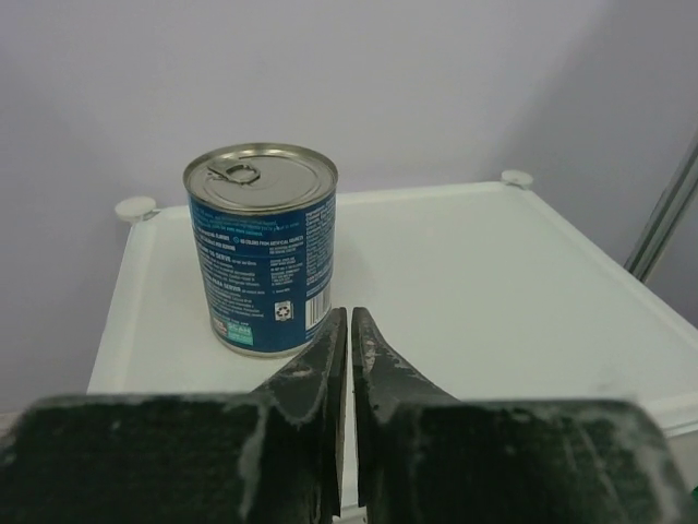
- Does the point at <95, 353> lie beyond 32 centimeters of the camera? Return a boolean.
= true
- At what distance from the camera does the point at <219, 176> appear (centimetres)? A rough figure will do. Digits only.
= 24
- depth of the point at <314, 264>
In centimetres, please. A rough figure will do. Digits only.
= 25
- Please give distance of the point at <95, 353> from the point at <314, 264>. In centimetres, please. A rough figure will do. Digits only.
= 42
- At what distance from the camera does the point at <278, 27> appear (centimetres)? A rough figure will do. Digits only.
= 37
